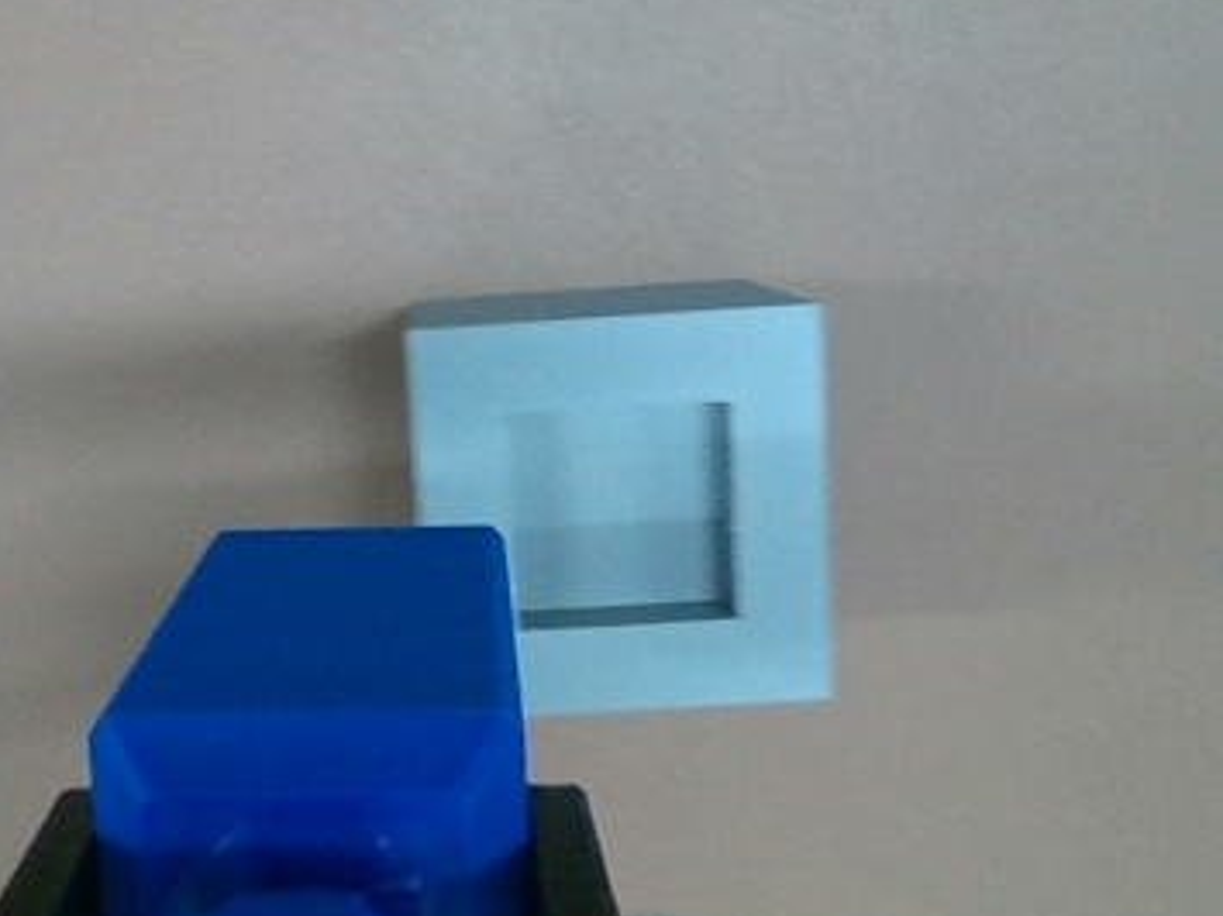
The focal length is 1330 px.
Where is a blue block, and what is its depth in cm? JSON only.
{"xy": [632, 432], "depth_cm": 30.1}
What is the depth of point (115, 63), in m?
0.360
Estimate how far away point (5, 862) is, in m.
0.392
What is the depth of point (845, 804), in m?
0.385
